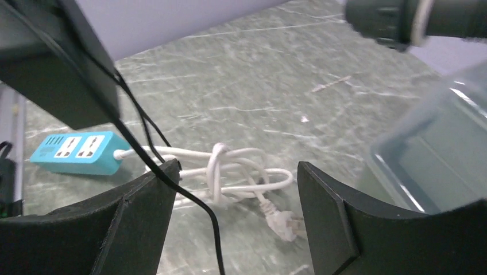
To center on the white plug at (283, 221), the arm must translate right.
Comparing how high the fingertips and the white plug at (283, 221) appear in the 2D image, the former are higher.
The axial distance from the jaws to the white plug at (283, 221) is 3 cm.
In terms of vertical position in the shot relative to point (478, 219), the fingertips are further up.
